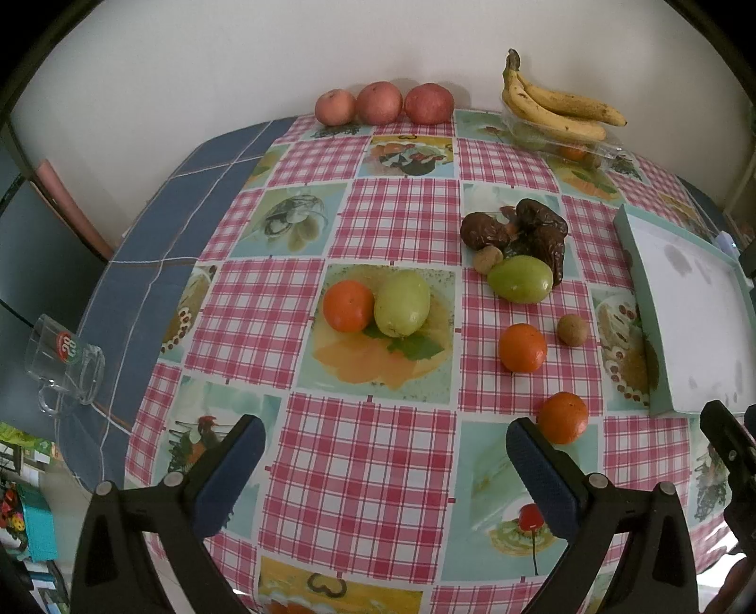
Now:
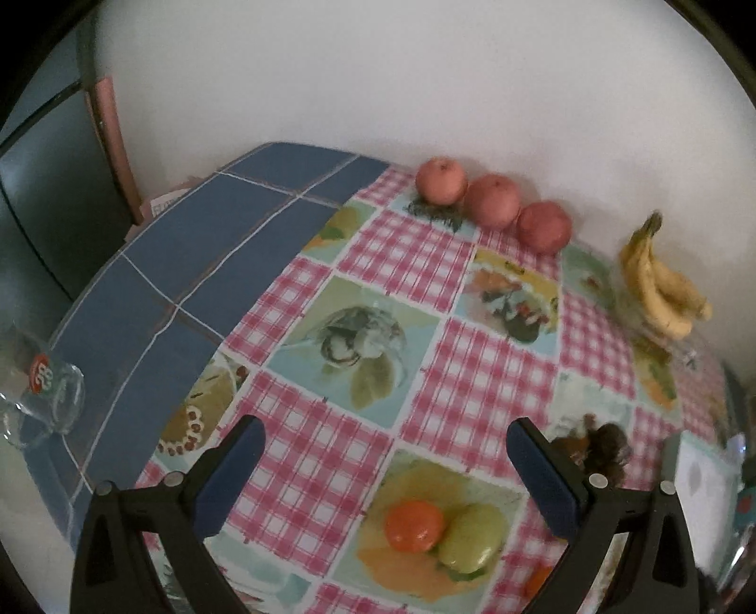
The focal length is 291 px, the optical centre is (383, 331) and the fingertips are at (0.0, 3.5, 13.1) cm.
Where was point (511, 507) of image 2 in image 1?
[447, 283]
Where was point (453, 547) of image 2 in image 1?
[384, 310]
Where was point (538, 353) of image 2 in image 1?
[437, 177]
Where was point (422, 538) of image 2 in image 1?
[350, 305]
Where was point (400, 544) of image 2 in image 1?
[341, 324]
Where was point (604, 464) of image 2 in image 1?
[533, 235]
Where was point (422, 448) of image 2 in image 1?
[349, 258]
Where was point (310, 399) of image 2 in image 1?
[261, 260]
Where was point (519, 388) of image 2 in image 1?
[425, 202]
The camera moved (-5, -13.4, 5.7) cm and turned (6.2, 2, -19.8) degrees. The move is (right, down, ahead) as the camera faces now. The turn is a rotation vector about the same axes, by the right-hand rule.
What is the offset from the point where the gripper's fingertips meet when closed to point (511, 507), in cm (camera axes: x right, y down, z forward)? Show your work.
Same point in image 1: (447, 283)
Lens distortion: too large to triangulate
Depth by eye: about 18.2 cm
Right of the camera: about 10.1 cm
Down from the camera: about 13.9 cm
Offset = (right, down, depth) - fingertips = (10.1, 13.9, 18.2) - (0.0, 3.5, 13.1) = (10.1, 10.4, 5.1) cm
If I closed now, would that point be between the fingertips? no
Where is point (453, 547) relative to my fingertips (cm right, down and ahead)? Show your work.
Same point in image 1: (384, 310)
Lens distortion: too large to triangulate
Depth by eye: about 14.2 cm
Right of the camera: about 4.4 cm
Down from the camera: about 13.6 cm
Offset = (right, down, depth) - fingertips = (4.4, 13.6, 14.2) - (0.0, 3.5, 13.1) = (4.4, 10.1, 1.1) cm
If I closed now, would that point be between the fingertips? no
